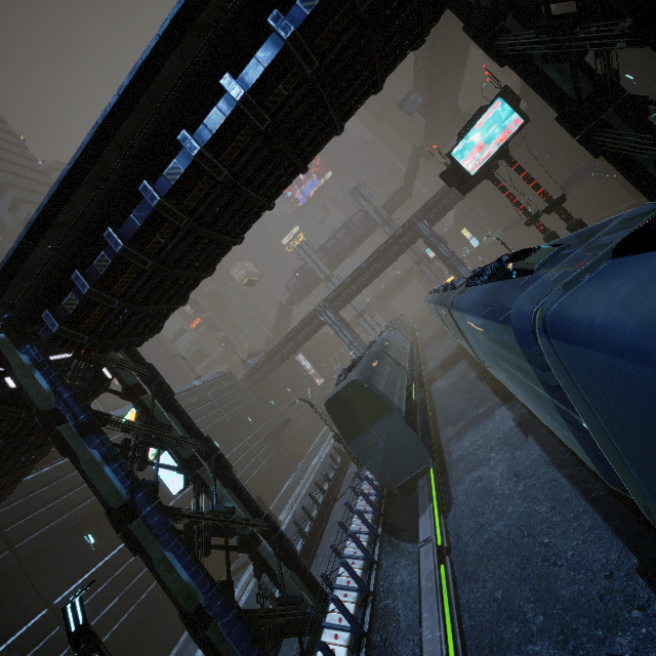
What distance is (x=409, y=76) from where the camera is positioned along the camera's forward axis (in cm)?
7962

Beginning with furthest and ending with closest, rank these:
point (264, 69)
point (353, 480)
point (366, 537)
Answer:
1. point (353, 480)
2. point (366, 537)
3. point (264, 69)

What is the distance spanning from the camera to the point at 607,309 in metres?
3.41

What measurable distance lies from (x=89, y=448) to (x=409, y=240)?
107ft

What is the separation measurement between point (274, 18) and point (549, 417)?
918 cm

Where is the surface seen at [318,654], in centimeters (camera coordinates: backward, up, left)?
(-797, -793, 24)

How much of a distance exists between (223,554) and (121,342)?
67.0ft

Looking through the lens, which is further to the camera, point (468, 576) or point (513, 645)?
point (468, 576)

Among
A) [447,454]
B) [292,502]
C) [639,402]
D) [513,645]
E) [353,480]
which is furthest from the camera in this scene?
[292,502]

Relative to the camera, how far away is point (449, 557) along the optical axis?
395 inches

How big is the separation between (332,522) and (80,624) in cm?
1165

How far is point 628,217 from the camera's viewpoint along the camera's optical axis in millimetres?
23516

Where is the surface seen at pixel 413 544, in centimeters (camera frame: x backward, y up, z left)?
(-1162, -768, -303)

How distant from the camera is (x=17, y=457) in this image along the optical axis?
1037 cm

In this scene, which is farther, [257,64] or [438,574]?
[438,574]

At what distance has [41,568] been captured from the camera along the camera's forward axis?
620 inches

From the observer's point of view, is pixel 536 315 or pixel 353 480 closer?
pixel 536 315

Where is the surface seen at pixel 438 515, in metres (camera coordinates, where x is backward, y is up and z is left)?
(-12.08, -6.89, -4.06)

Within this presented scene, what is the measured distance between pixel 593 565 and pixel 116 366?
13.0m

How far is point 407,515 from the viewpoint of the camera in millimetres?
13305

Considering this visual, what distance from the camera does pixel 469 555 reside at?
972 cm

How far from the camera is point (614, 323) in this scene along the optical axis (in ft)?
11.2

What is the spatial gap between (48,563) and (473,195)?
64.7 meters
